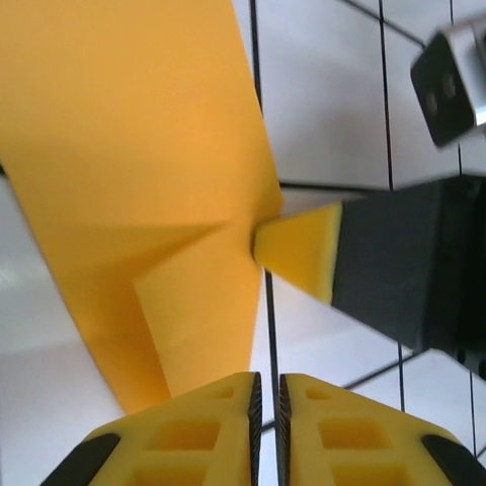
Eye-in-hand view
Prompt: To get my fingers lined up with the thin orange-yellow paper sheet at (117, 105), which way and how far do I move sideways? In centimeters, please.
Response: 4.9 cm to the left.

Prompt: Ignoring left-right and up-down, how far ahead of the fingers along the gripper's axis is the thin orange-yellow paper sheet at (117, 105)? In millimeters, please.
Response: 64 mm.

